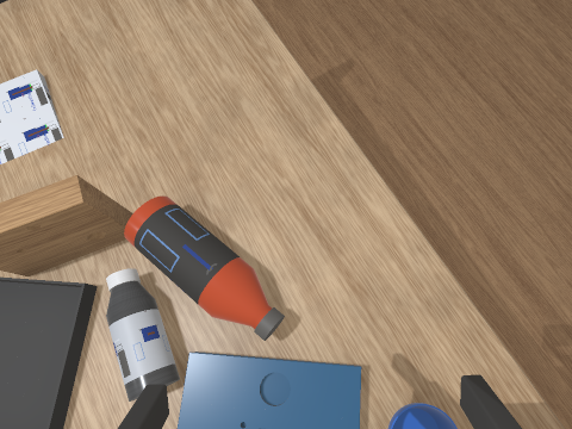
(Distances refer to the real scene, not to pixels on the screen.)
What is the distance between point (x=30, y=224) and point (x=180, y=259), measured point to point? About 0.129 metres
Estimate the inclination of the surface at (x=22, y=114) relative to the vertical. About 82 deg
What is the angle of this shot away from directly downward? About 19 deg
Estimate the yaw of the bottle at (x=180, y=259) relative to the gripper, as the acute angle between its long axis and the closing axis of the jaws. About 41 deg
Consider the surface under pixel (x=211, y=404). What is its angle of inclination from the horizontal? About 0 deg
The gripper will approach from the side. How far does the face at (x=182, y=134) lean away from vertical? About 90 deg
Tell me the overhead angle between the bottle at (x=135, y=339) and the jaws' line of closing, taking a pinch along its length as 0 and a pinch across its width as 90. About 68 deg
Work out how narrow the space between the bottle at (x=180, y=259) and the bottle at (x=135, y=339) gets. About 0.017 metres
